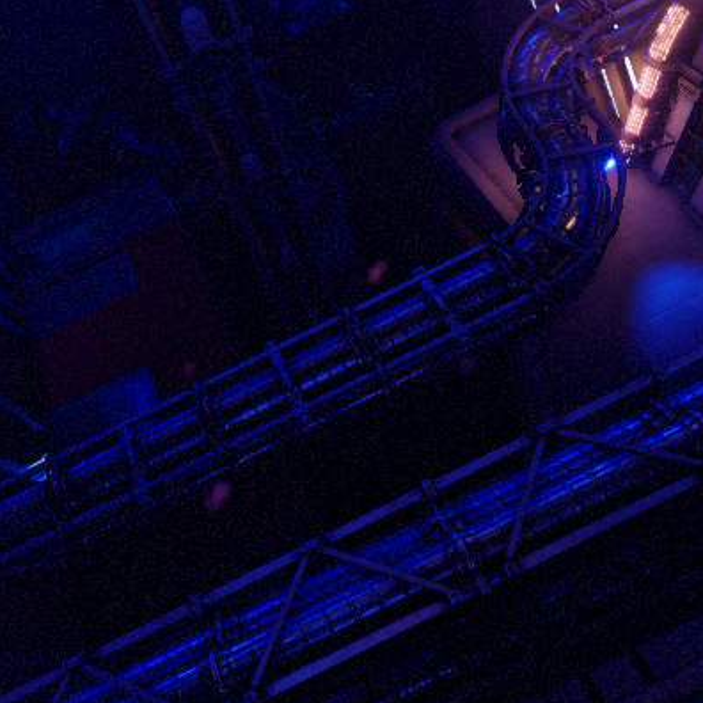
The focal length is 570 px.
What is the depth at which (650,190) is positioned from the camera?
1038 inches

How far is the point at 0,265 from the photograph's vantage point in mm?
33700

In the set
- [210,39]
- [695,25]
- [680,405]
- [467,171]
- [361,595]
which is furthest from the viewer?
[467,171]

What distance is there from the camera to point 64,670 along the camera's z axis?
33.1 ft

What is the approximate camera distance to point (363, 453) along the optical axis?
35.5m

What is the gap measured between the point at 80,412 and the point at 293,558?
22.4 meters

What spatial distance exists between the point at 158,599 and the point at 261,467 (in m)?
11.1

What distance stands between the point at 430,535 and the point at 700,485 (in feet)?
17.7

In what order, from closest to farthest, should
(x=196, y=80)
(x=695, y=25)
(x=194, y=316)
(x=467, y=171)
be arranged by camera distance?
(x=196, y=80), (x=695, y=25), (x=467, y=171), (x=194, y=316)

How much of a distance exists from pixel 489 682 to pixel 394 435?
25036mm

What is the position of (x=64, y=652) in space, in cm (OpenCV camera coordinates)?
(-1084, 1137, 2031)

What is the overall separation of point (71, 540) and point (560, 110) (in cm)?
2165

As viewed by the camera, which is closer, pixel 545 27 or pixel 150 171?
pixel 545 27

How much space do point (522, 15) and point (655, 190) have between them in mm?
12242

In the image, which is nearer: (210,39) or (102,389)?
(210,39)

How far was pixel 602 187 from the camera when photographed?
19195 millimetres

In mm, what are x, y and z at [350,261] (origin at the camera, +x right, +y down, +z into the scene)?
(-248, -7394, 47775)

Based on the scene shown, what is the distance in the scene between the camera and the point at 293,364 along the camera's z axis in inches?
666

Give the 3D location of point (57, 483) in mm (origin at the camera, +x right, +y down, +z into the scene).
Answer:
(-8706, 3925, 16040)

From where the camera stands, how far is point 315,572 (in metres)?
12.0

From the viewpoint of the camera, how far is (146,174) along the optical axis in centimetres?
3675

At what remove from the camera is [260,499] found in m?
25.1

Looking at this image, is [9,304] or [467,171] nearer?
[467,171]
